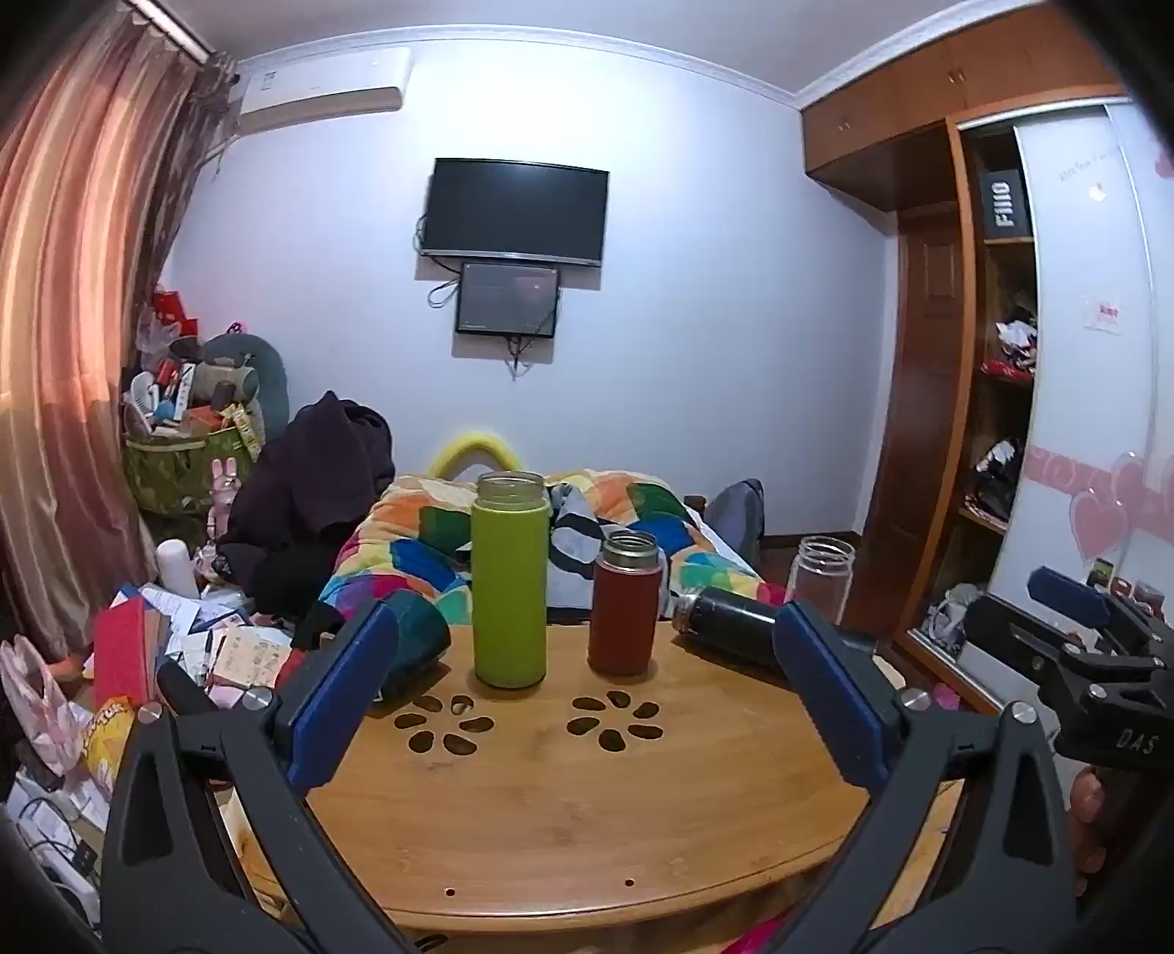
How wide is the tall green cup at pixel (511,511) where the fingers would close on it? (Unit: centimetres) Digits only.
5.8
Can you see whether the colourful quilt at pixel (413,538) or the tall green cup at pixel (511,511) is farther from the camera?
colourful quilt
Quick check: how far is the tall green cup at pixel (511,511) from the colourful quilt at pixel (413,538)? (Unit: centimetres) Digits only.
59.8
